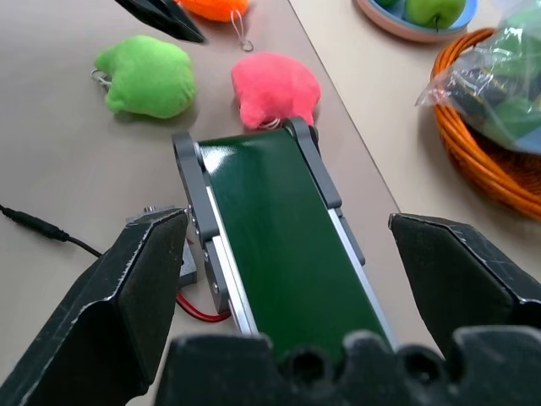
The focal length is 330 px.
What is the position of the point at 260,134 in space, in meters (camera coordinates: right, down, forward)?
(-0.004, -0.054, 0.270)

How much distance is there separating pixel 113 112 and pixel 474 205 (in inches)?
14.66

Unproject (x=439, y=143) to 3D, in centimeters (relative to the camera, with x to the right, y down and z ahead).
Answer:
(20.0, -6.7, 38.4)

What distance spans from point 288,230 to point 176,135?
0.11m

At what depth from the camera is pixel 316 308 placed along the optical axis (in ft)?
0.68

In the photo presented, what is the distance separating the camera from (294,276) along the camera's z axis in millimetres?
214

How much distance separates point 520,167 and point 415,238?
0.36m

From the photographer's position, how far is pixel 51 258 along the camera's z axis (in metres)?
0.25

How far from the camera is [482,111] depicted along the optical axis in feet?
1.04

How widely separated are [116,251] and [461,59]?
366mm

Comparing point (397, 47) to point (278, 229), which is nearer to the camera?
point (278, 229)

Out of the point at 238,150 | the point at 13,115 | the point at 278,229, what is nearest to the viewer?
the point at 278,229

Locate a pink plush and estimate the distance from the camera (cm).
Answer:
(275, 89), 32.0 cm

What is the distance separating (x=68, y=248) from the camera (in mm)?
256

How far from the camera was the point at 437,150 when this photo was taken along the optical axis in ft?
1.24

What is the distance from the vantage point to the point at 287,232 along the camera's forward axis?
8.98 inches

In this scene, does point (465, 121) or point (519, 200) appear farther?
point (465, 121)

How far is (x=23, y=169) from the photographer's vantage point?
0.28 m
